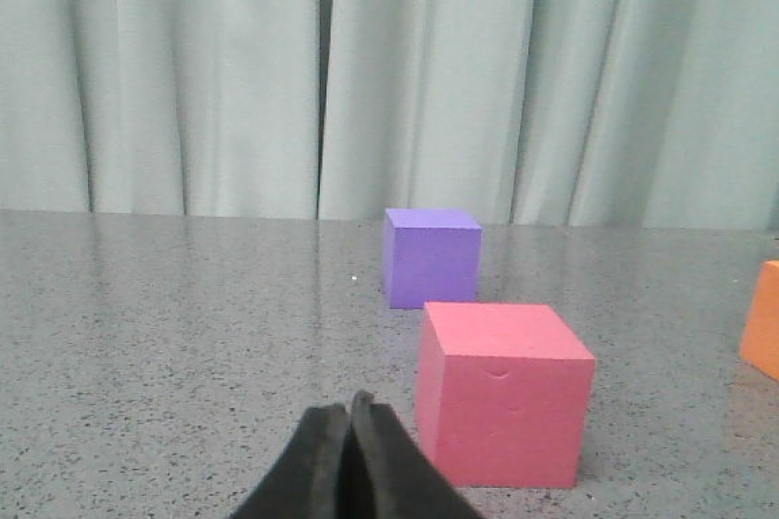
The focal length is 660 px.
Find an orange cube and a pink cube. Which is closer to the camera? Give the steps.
Orange cube: at (759, 348), depth ≈ 39.7 cm
Pink cube: at (506, 373), depth ≈ 25.9 cm
Depths: 25.9 < 39.7
Closer: pink cube
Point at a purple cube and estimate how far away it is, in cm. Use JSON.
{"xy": [431, 244], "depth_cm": 45.6}
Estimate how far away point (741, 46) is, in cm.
68.8
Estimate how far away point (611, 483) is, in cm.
28.3
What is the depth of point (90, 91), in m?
0.678
